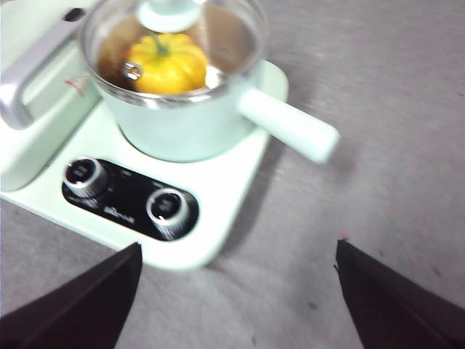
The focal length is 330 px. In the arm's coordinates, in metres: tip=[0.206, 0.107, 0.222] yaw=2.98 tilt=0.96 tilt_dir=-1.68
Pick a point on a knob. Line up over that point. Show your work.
Knob: pixel (86, 177)
Going straight down, the gripper lands at: (255, 334)
Error right in the picture ≈ -0.143 m
Error up in the picture ≈ 0.112 m
Picture right, in the arm's axes = (cos(yaw), sin(yaw)) = (cos(2.98), sin(2.98)) = (-0.987, 0.161)
Picture up, in the arm's axes = (-sin(yaw), cos(yaw)) = (-0.161, -0.987)
Move = error right · picture right + error up · picture up = -0.143 · (-0.987, 0.161) + 0.112 · (-0.161, -0.987) = (0.123, -0.134) m
New position = tip + move = (0.206, 0.107) + (0.123, -0.134) = (0.329, -0.027) m
Distance to move = √(0.123² + (-0.134)²) = 0.182 m
Lined up already (within 0.02 m)? 0.182 ≥ 0.02, so no
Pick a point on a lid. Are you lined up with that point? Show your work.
Lid: pixel (147, 49)
Going straight down, the gripper lands at: (255, 334)
Error right in the picture ≈ -0.096 m
Error up in the picture ≈ 0.238 m
Picture right, in the arm's axes = (cos(yaw), sin(yaw)) = (cos(2.98), sin(2.98)) = (-0.987, 0.161)
Picture up, in the arm's axes = (-sin(yaw), cos(yaw)) = (-0.161, -0.987)
Move = error right · picture right + error up · picture up = -0.096 · (-0.987, 0.161) + 0.238 · (-0.161, -0.987) = (0.056, -0.250) m
New position = tip + move = (0.206, 0.107) + (0.056, -0.250) = (0.262, -0.143) m
Distance to move = √(0.056² + (-0.250)²) = 0.256 m
Lined up (within 0.02 m)? 0.256 ≥ 0.02, so no
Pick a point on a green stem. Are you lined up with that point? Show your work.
Green stem: pixel (162, 51)
Going straight down, the gripper lands at: (255, 334)
Error right in the picture ≈ -0.081 m
Error up in the picture ≈ 0.232 m
Picture right, in the arm's axes = (cos(yaw), sin(yaw)) = (cos(2.98), sin(2.98)) = (-0.987, 0.161)
Picture up, in the arm's axes = (-sin(yaw), cos(yaw)) = (-0.161, -0.987)
Move = error right · picture right + error up · picture up = -0.081 · (-0.987, 0.161) + 0.232 · (-0.161, -0.987) = (0.043, -0.242) m
New position = tip + move = (0.206, 0.107) + (0.043, -0.242) = (0.249, -0.135) m
Distance to move = √(0.043² + (-0.242)²) = 0.246 m
Lined up (within 0.02 m)? 0.246 ≥ 0.02, so no
